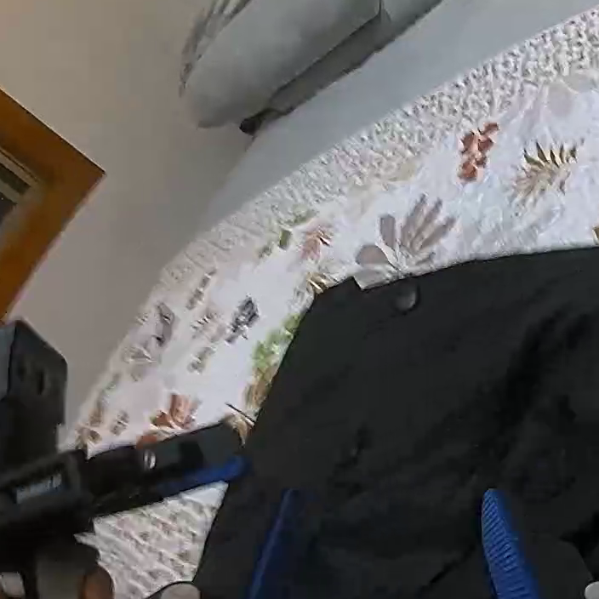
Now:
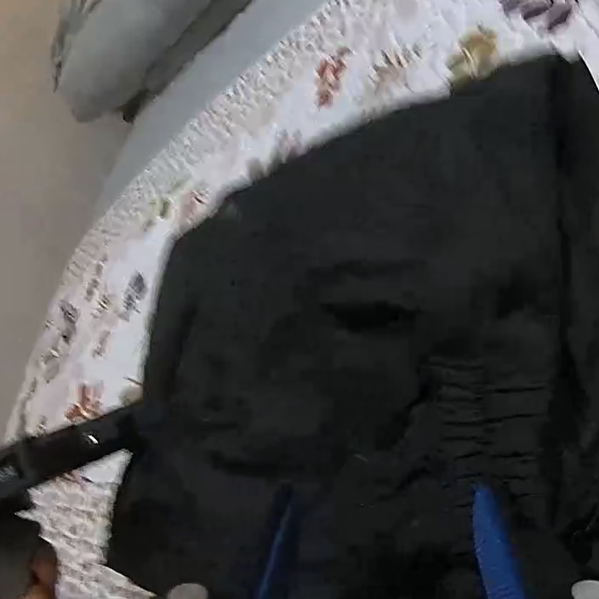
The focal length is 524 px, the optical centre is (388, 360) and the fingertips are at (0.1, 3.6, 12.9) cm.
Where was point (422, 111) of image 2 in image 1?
out of view
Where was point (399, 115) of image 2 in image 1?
[587, 254]
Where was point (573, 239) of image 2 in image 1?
out of view
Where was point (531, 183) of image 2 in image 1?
out of view
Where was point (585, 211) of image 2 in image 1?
out of view
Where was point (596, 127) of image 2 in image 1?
out of view
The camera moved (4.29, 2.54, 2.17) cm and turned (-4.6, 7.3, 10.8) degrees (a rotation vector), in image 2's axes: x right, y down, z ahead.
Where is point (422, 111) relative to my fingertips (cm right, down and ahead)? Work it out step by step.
Match in image 1: out of view, so can't triangulate
Estimated depth: about 19.2 cm
Right of the camera: about 1.4 cm
Down from the camera: about -10.0 cm
Offset = (right, down, depth) - fingertips = (1.4, -10.0, 19.2) - (0.1, 3.6, 12.9) = (1.3, -13.6, 6.3) cm
Between the fingers? no
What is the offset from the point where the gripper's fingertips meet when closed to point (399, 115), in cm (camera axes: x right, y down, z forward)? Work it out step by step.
Match in image 1: (587, 254)
Lens distortion: too large to triangulate
Estimated depth: about 19.9 cm
Right of the camera: about 0.5 cm
Down from the camera: about -10.1 cm
Offset = (right, down, depth) - fingertips = (0.5, -10.1, 19.9) - (0.1, 3.6, 12.9) = (0.4, -13.7, 7.0) cm
Between the fingers? no
